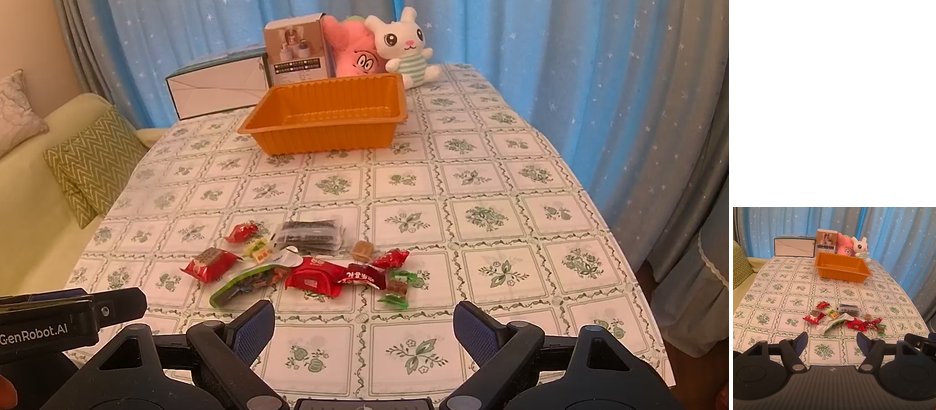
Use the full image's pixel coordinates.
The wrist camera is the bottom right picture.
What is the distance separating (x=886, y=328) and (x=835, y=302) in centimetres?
21.6

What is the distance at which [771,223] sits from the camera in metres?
0.820

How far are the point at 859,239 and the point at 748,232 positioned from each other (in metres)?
1.265

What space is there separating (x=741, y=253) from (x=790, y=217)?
0.682 metres

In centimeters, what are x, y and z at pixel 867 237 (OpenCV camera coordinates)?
(27.3, -58.3, 80.9)

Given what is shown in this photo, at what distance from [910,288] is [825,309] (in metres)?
1.189

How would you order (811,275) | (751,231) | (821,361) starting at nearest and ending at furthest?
(821,361) → (811,275) → (751,231)

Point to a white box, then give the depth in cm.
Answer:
[794,247], 65.0 cm

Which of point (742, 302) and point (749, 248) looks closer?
point (742, 302)

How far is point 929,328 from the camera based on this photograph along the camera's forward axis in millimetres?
1043

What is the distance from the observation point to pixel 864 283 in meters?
0.581

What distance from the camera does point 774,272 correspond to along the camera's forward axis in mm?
521

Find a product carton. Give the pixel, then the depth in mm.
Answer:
(826,240), 658 mm

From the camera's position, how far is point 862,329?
360 millimetres

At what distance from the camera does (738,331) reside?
10.77 inches

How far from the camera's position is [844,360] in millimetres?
289

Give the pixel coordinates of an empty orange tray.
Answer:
(842, 267)

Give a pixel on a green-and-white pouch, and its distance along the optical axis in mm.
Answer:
[835, 322], 340 mm

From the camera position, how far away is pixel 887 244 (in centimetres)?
86.5

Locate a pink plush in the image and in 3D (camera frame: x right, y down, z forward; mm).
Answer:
(846, 246), at (80, -416, 711)

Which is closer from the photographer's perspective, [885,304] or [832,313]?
[832,313]

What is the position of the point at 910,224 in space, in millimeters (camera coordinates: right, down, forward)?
(669, -727, 655)

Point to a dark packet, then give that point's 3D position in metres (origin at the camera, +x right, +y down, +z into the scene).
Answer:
[849,310], at (0.050, 0.006, 0.396)
